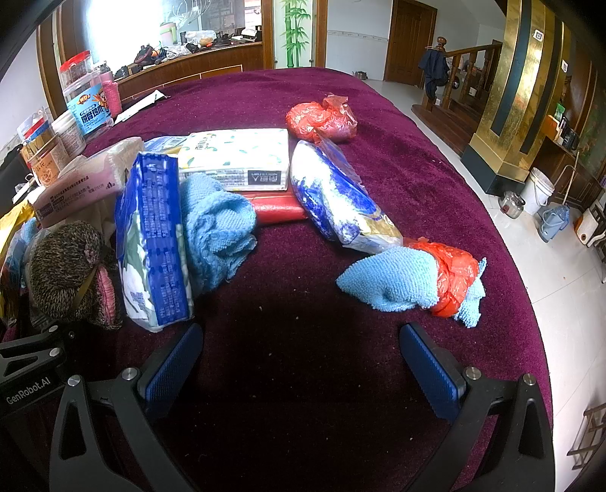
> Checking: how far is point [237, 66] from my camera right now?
793 mm
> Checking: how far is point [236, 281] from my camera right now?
127 mm
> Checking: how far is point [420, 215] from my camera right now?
158 mm
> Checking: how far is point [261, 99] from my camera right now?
321 mm
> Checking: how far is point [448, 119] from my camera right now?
1856 mm
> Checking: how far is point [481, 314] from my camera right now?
107 mm
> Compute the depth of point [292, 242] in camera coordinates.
143 mm
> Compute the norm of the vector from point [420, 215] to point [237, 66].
1137 mm
